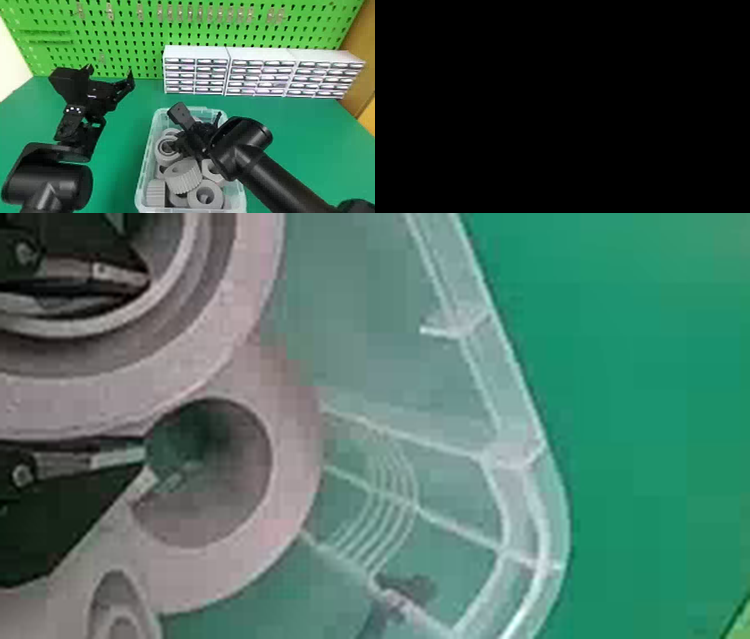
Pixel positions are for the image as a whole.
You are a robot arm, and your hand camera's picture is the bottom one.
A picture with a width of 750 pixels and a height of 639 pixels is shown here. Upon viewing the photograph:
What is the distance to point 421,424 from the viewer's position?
22.6 cm

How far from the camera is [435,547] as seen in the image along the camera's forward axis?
0.248 m

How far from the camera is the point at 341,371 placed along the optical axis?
241mm

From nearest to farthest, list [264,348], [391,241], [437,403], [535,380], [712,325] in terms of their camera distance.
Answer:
[391,241] → [437,403] → [264,348] → [535,380] → [712,325]

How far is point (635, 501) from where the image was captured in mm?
521

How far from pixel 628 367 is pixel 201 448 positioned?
1.026ft

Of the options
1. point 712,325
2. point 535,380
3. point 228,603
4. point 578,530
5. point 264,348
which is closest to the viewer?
point 264,348

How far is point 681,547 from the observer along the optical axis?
0.580 meters

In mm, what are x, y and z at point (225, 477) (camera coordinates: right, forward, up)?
(-54, 273, -18)

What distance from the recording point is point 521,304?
404 mm

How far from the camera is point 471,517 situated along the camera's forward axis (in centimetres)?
23.6

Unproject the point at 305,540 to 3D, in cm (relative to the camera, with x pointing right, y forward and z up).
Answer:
(-2.6, 28.5, -4.4)

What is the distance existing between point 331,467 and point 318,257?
111mm

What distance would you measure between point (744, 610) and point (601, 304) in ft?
1.297

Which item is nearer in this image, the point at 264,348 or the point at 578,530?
the point at 264,348

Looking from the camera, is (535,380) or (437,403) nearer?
(437,403)

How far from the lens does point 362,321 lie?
211 mm

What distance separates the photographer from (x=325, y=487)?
0.960 feet

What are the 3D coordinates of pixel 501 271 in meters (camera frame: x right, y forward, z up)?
(0.070, 0.388, 0.086)

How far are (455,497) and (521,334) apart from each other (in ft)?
0.648

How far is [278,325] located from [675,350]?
36.7cm

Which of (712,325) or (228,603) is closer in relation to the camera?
(228,603)
